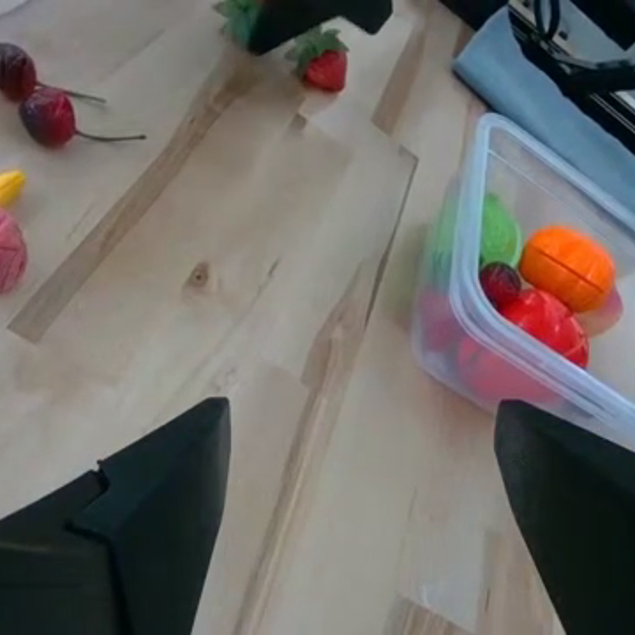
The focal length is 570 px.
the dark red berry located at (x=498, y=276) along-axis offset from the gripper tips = 17.1 centimeters
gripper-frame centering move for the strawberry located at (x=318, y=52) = 0.8 centimeters left / 9.4 centimeters up
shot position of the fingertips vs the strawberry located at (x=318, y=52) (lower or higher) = lower
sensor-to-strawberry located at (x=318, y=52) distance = 35.5 centimeters
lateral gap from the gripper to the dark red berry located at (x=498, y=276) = 7.9 centimeters right
